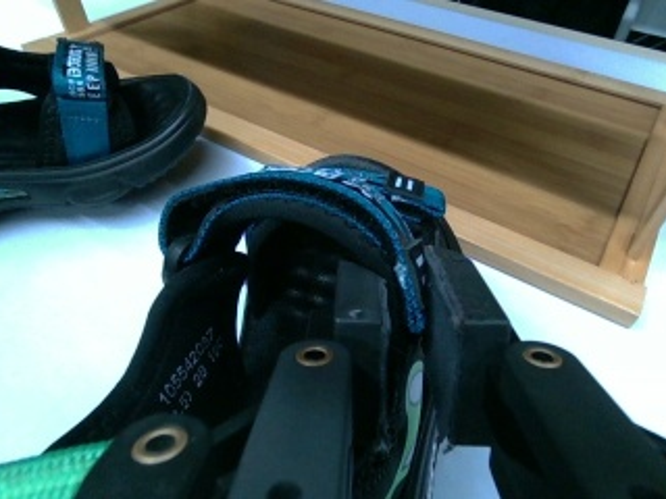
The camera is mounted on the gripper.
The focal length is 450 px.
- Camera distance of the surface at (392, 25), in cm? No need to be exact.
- It's roughly 40 cm from the lens.
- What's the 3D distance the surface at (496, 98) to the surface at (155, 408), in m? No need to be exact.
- About 0.31 m apart.
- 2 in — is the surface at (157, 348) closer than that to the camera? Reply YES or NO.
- NO
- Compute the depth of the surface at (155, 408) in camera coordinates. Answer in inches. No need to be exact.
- I'd estimate 3 in.
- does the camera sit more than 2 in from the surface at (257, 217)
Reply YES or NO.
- YES
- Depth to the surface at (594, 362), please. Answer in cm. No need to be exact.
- About 18 cm.
